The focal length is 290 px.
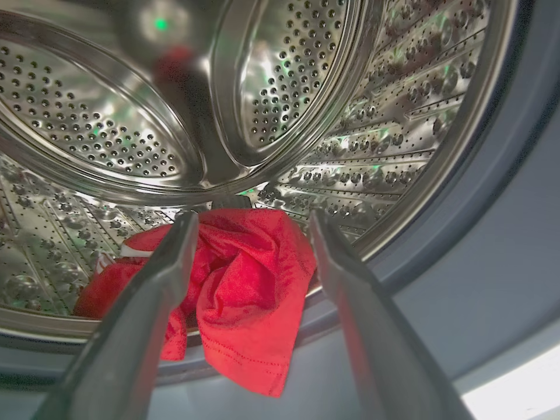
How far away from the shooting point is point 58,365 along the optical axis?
0.161 meters

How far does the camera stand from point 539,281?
0.128 meters

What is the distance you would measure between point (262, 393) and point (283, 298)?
6.0 centimetres

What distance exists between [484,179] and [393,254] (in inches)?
2.90

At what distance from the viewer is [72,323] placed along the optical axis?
18.2 centimetres

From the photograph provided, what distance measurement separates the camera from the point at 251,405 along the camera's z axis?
0.180 metres

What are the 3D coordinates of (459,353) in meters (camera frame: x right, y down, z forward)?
(0.090, 0.073, 0.150)

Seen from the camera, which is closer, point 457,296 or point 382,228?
point 457,296

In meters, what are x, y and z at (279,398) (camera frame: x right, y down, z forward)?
(-0.001, 0.118, 0.182)

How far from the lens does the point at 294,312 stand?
0.654 feet

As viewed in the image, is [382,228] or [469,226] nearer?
[469,226]

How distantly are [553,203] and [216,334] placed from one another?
19.4cm

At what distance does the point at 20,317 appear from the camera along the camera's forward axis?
0.538 ft

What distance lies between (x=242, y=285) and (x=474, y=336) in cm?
14.0

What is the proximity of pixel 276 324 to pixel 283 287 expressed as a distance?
26 mm

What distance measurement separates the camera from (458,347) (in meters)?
0.152

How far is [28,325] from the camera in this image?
164 mm

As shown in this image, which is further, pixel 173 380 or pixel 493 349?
pixel 173 380

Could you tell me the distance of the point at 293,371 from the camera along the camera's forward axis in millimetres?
192

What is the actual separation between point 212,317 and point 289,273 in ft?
0.207

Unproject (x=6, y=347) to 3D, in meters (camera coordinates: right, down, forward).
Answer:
(-0.156, 0.079, 0.149)
